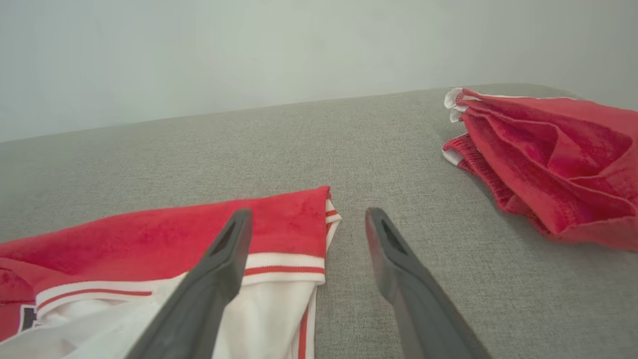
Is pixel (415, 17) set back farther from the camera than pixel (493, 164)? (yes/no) Yes.
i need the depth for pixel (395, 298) Around 78 millimeters.
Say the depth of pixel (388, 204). Maybe 201 millimeters.
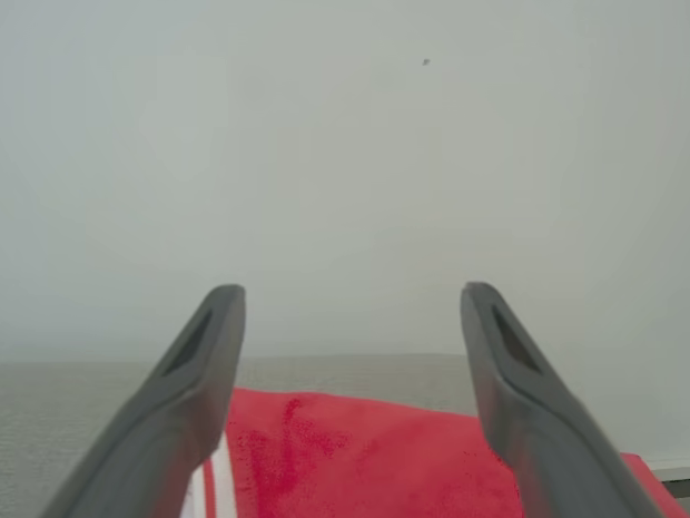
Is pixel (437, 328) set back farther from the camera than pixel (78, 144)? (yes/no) Yes.
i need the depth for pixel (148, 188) Around 430 millimeters.
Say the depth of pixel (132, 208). Maybe 436 millimeters.
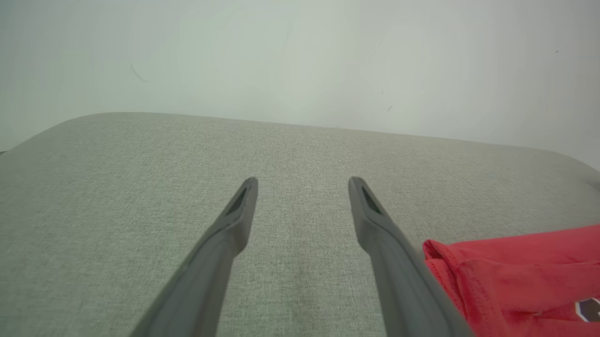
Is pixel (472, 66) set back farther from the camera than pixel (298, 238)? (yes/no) Yes.
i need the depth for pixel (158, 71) Around 438 millimeters.
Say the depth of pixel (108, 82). Maybe 439 millimeters.
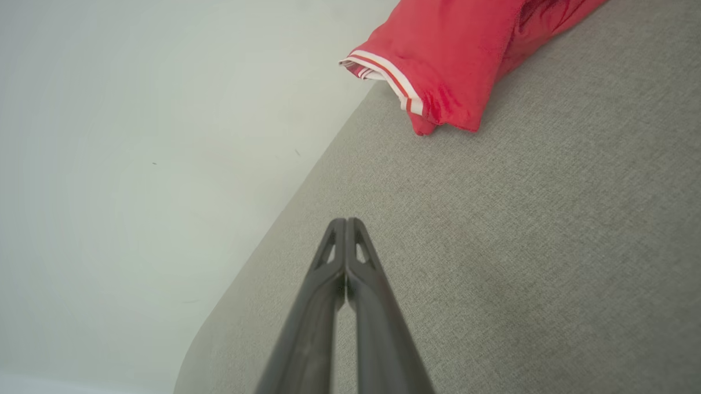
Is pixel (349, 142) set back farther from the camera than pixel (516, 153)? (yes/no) Yes.
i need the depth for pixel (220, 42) Around 473 millimeters.
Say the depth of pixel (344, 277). Maybe 82 millimeters.
